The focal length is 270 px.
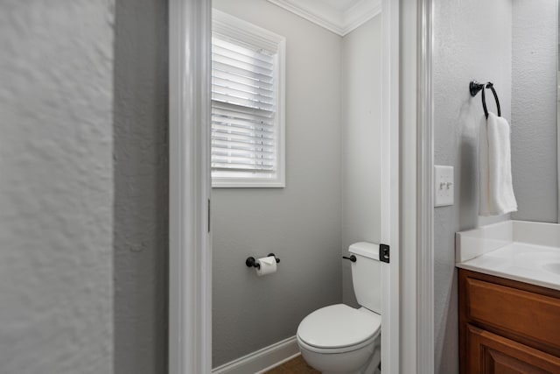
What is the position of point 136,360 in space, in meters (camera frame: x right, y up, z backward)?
(-0.20, -0.24, -0.38)

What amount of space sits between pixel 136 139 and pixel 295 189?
4.99ft

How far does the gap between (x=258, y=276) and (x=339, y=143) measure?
3.81 ft

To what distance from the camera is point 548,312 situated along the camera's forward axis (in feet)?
2.79

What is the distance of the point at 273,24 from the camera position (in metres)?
1.73

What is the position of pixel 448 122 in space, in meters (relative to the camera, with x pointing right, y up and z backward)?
(0.62, 0.24, -0.99)

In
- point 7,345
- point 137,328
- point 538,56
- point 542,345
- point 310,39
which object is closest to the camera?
point 7,345

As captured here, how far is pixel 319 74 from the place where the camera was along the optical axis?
6.47 feet

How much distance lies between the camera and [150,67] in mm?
387

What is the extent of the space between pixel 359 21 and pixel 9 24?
2146 mm

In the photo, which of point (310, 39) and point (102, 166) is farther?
point (310, 39)

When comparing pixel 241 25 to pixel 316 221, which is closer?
pixel 241 25

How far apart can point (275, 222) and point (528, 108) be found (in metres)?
1.52

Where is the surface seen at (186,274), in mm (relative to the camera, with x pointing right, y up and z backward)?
(-138, -129, -400)

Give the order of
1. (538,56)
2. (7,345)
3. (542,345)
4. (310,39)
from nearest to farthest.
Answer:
(7,345), (542,345), (538,56), (310,39)

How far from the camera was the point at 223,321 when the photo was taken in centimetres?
157

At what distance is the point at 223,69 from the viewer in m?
1.57

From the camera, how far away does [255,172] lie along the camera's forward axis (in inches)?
67.6

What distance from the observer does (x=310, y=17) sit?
74.2 inches

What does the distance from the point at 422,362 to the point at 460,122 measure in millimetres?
869

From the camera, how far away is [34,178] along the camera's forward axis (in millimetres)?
287

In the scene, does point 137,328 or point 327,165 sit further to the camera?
point 327,165

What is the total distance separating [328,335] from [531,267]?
0.89 metres
